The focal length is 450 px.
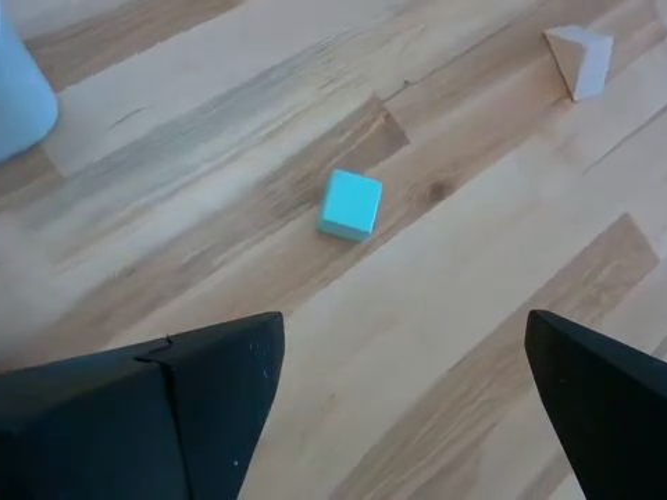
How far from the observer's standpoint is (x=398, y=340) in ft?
0.91

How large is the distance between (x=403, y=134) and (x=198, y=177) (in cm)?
13.3

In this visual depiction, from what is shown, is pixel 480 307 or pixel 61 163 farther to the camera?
pixel 480 307

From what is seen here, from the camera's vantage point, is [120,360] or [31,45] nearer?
[120,360]

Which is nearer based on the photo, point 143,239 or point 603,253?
point 143,239

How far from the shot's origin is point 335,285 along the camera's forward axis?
274mm

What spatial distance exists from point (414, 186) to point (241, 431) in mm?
235

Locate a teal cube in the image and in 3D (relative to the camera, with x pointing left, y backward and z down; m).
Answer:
(350, 204), at (-0.010, -0.251, -0.025)

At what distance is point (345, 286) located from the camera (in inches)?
10.83

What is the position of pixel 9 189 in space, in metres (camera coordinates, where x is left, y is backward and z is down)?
(0.172, -0.250, -0.032)

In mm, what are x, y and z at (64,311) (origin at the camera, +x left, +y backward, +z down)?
(141, -246, 33)

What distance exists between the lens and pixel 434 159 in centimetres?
29.9

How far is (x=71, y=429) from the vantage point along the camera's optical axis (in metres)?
0.04

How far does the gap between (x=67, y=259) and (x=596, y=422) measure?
25.8cm

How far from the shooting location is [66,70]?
26.5 centimetres

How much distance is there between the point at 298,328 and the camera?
0.27 meters

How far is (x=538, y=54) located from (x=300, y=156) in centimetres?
20.1

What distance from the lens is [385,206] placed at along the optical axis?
0.944 feet
